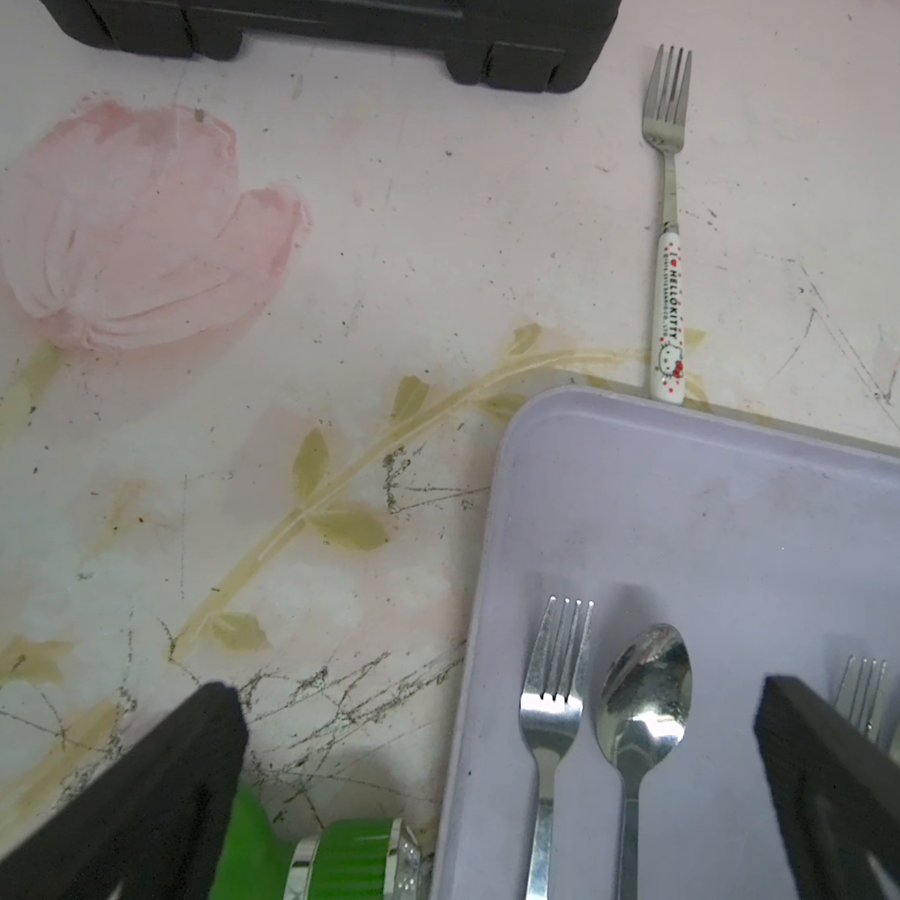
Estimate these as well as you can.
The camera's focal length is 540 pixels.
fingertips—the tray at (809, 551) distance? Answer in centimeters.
About 20.1 cm.
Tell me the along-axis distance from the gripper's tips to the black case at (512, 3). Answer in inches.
About 8.1 in.
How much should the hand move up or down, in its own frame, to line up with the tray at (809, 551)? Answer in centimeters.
7.6 cm down.
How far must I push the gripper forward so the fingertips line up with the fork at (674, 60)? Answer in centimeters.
About 28.5 cm.
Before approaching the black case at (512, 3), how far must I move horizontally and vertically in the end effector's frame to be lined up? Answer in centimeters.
0.5 cm to the right; 12.5 cm up.
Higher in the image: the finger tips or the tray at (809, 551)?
The tray at (809, 551).
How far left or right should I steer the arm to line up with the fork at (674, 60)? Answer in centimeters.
9.5 cm to the right.
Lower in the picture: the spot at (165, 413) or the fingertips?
The fingertips.
